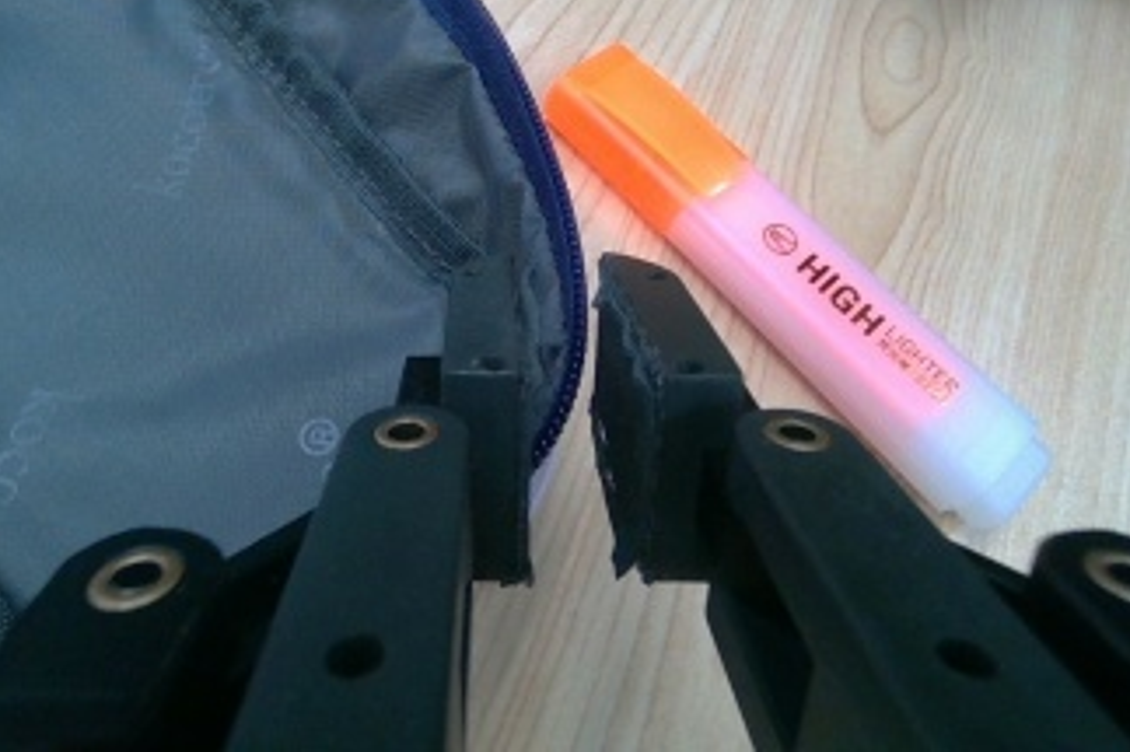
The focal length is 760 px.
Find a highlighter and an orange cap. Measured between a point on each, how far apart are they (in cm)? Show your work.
Highlighter: pixel (935, 417), depth ~ 13.9 cm
Orange cap: pixel (620, 113), depth ~ 15.7 cm
Offset across the image ~ 8.3 cm
Depth offset = 15.7 - 13.9 = 1.8 cm
Straight-line distance = sqrt(offset across the image**2 + depth offset**2) = sqrt(8.3**2 + 1.8**2) = 8.5 cm
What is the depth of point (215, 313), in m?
0.121
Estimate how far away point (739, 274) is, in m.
0.151
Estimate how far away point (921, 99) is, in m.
0.193
